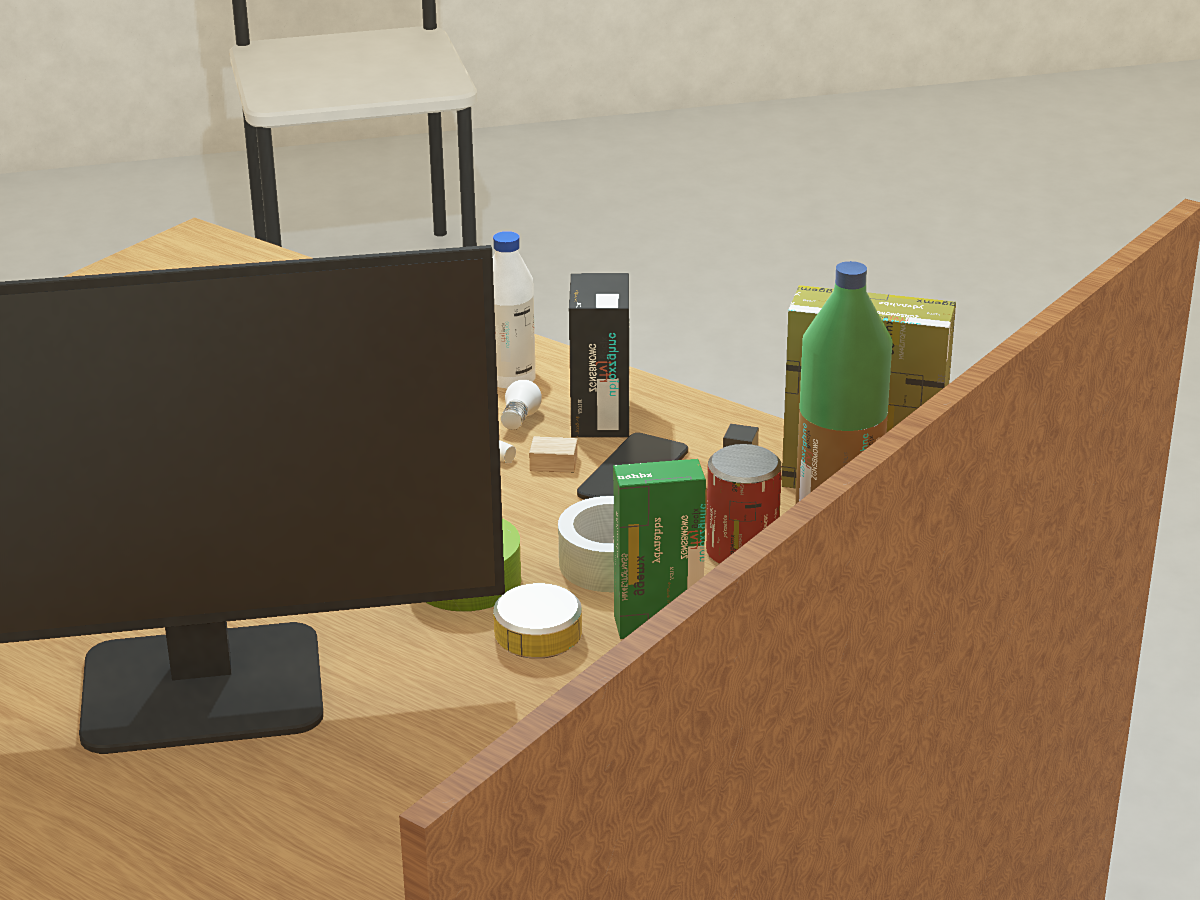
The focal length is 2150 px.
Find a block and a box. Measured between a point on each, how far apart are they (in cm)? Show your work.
Block: pixel (553, 454), depth ~ 234.0 cm
Box: pixel (599, 355), depth ~ 236.4 cm
Offset in the image plane ~ 12.0 cm
Depth offset = 236.4 - 234.0 = 2.4 cm
Straight-line distance = sqrt(offset in the image plane**2 + depth offset**2) = sqrt(12.0**2 + 2.4**2) = 12.2 cm
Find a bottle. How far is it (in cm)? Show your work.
Location: (842, 381)
Edge pixels: (801, 381), (889, 385)
Size in pixels = sqrt((889 - 801)**2 + (385 - 381)**2) = 88 px
Actual size ~ 8.6 cm
Distance from the camera = focal length * actual size / size in pixels = 2150 * 8.6 / 88 = 210.1 cm
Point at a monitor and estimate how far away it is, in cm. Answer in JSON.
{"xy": [241, 474], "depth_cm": 190.0}
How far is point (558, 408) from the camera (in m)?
2.476
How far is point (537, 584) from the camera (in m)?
2.098
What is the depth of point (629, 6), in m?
5.086
